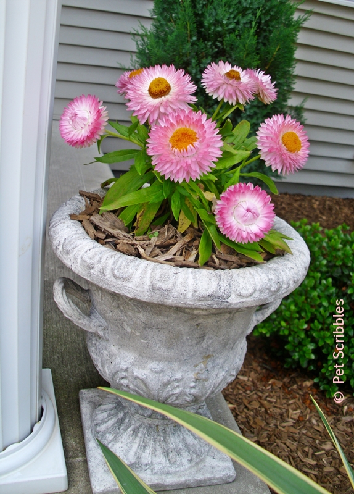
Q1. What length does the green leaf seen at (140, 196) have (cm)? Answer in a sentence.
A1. It measures roughly 8.3 centimetres.

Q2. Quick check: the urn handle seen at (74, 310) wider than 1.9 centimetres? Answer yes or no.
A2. yes

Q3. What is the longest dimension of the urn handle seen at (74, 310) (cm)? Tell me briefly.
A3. close to 10.9 centimetres

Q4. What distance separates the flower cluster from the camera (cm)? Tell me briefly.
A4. 82.0 centimetres from the camera.

